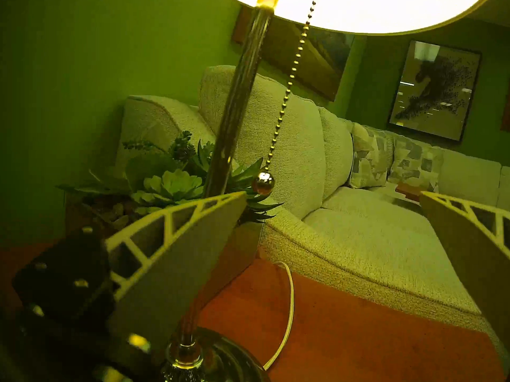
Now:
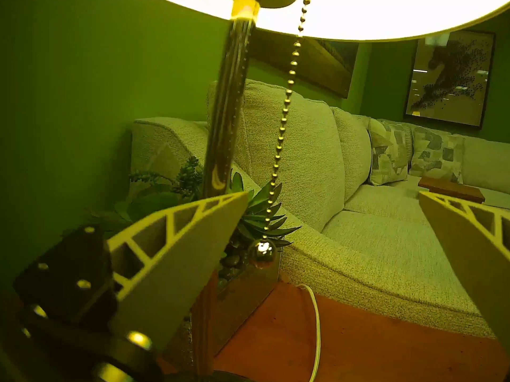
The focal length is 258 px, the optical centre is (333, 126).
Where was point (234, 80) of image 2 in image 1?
moved
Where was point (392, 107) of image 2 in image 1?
[376, 115]
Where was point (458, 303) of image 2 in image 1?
[424, 291]
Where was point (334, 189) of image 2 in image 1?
[314, 185]
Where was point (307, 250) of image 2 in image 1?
[286, 231]
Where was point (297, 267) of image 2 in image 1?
[275, 246]
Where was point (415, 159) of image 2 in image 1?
[394, 167]
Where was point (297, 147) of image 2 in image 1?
[283, 138]
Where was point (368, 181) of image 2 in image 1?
[347, 183]
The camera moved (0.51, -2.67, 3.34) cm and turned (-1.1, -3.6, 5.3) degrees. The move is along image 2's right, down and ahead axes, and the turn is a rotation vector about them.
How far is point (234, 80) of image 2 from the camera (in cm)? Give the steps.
Match in image 1: it moved, so can't triangulate
Depth ~ 10.8 cm
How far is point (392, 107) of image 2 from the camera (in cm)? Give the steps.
Match in image 1: (376, 115)
Lens distortion: small
Without the rotation = (376, 115) rotated by (1.1, 3.6, -5.3) degrees = (391, 105)
Shift in y = 105 - 107 = -2 px, too small to triangulate
Depth ~ 272.6 cm
